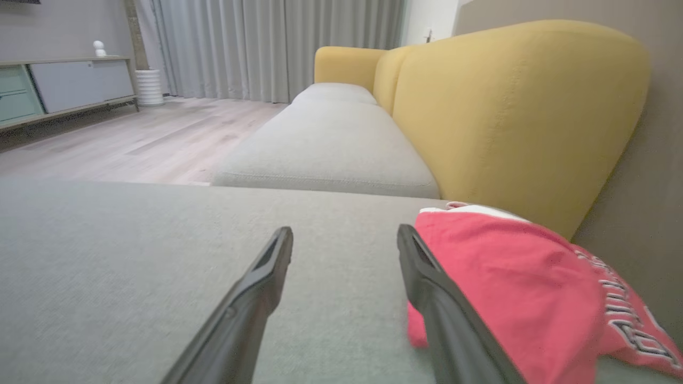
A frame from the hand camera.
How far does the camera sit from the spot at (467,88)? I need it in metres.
0.597m or so.
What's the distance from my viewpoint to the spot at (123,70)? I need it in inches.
The depth is 91.8in.
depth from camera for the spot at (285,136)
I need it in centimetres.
About 77.3cm.
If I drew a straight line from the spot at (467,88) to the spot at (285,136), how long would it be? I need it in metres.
I'd say 0.490m.
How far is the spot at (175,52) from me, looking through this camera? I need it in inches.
The spot at (175,52) sits about 127.4in away.
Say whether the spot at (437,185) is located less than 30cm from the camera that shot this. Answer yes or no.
no
